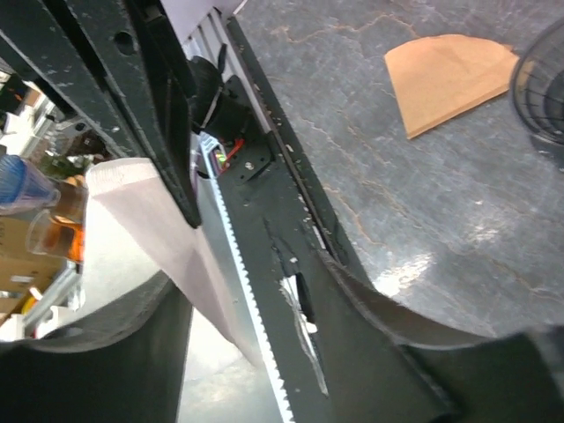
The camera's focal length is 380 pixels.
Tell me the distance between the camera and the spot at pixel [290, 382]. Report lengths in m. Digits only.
0.412
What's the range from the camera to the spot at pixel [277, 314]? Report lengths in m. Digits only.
0.446
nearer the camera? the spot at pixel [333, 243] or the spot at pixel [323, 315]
spot at pixel [323, 315]
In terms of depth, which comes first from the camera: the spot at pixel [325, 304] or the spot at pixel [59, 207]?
spot at pixel [325, 304]
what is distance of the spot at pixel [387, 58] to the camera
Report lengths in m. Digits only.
0.447
